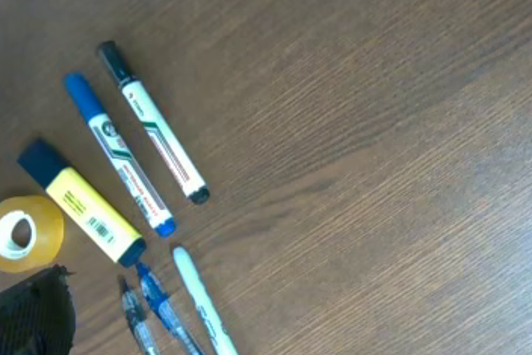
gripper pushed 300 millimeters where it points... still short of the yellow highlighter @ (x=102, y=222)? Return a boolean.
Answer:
False
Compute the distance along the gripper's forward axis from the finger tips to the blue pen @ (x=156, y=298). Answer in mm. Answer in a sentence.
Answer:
Depth-wise, along the approach, the blue pen @ (x=156, y=298) lies in front of the fingers by 190 millimeters.
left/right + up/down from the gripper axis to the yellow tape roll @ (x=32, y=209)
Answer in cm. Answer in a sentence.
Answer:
The gripper should go 20.7 centimeters to the left and 13.9 centimeters down.
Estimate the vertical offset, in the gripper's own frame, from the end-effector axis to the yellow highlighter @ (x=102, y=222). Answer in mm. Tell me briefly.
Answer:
It's 144 millimeters down in the gripper's frame.
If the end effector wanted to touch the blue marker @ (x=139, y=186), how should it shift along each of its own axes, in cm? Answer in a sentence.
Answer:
Move the gripper 12.6 centimeters to the left, 12.0 centimeters down and 22.2 centimeters forward.
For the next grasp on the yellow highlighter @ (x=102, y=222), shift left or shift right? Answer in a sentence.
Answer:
Horizontally, the yellow highlighter @ (x=102, y=222) is offset from the gripper to the left.
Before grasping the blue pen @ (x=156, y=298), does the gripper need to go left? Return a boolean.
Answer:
True
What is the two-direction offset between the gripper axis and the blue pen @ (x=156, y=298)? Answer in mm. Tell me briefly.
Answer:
You'd move 114 millimeters to the left and 192 millimeters down.
